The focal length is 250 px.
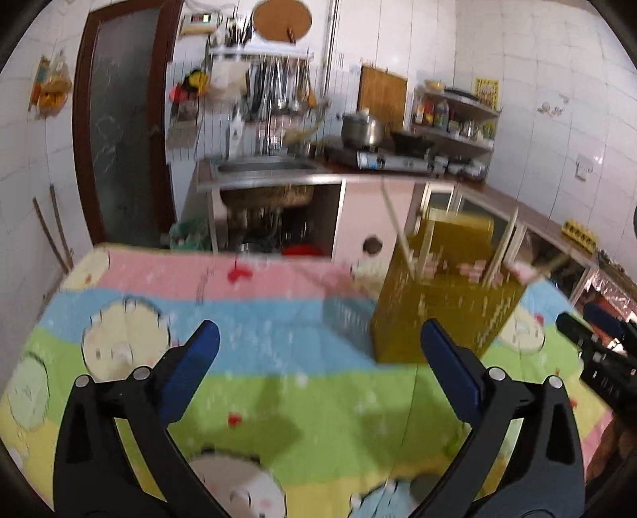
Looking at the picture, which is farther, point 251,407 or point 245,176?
point 245,176

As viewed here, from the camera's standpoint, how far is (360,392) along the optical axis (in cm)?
22.7

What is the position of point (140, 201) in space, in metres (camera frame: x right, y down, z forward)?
(-1.093, -0.320, 1.201)

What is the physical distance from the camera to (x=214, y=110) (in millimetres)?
1126

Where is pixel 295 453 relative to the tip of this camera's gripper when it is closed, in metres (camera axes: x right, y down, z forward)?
(-0.020, 0.144, 0.036)

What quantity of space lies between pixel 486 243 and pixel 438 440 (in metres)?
0.23

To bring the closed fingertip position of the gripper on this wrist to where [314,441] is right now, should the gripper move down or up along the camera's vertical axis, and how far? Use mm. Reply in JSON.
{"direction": "down", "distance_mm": 138}

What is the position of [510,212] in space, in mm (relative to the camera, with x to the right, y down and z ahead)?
(1125, -244, 1102)

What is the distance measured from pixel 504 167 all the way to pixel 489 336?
200.5 centimetres

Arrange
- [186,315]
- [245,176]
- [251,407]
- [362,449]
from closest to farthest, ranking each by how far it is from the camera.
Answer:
[362,449] → [251,407] → [186,315] → [245,176]

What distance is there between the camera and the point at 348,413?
0.21 metres

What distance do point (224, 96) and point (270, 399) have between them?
1.32 m

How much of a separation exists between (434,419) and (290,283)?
26.9 cm

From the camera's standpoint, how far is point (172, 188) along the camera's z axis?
1250 mm

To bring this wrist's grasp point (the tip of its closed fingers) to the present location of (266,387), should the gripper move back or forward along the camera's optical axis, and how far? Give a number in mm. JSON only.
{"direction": "forward", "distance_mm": 92}

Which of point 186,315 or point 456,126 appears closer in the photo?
point 186,315

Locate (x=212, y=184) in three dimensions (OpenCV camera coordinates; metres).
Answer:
(-0.383, -0.250, 0.810)

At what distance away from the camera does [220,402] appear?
7.78 inches

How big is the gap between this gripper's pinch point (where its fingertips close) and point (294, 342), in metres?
0.16

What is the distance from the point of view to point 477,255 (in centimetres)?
26.3

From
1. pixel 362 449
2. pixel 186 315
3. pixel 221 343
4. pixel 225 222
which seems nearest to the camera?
pixel 362 449

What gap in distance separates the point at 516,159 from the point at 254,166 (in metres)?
1.94

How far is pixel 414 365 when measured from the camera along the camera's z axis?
258 millimetres

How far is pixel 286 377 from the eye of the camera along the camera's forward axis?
23.6 centimetres

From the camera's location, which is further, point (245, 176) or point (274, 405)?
point (245, 176)

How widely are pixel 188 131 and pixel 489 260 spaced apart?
146.1 cm

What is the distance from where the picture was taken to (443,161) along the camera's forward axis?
1.83m
